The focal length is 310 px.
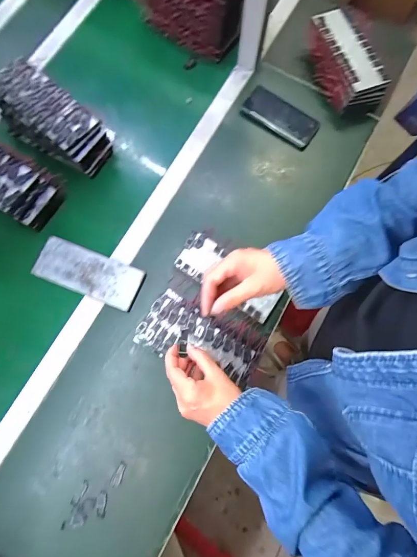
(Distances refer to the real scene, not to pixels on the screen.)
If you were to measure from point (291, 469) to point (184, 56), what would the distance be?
2.620ft

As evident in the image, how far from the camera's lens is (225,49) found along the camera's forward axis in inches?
27.56

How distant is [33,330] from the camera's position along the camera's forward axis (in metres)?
0.686

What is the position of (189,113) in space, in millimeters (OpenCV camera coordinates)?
(-44, -380, 747)

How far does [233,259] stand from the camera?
380 mm

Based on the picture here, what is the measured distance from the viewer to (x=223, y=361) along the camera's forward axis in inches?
20.39

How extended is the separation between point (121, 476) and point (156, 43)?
0.842m

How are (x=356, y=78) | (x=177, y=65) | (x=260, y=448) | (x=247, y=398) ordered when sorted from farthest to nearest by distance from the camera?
(x=177, y=65) > (x=356, y=78) > (x=247, y=398) > (x=260, y=448)

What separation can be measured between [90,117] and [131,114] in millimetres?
189

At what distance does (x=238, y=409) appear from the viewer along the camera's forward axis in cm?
36.4

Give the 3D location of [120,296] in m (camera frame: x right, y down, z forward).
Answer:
(-0.162, 0.035, 0.579)

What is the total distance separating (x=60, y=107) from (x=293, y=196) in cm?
48.9

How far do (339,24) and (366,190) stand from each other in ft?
1.708

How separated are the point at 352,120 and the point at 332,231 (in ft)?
1.531

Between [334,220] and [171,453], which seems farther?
[171,453]

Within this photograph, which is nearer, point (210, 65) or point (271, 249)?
point (271, 249)

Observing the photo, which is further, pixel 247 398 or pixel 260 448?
pixel 247 398

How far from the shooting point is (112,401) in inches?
20.98

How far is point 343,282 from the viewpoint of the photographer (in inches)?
14.50

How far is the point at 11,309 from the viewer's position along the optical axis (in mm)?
674

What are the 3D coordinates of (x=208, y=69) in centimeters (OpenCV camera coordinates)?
(0.1, -46.5, 72.6)

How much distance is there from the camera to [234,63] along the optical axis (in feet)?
2.372

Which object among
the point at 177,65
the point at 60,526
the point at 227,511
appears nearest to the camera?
the point at 60,526
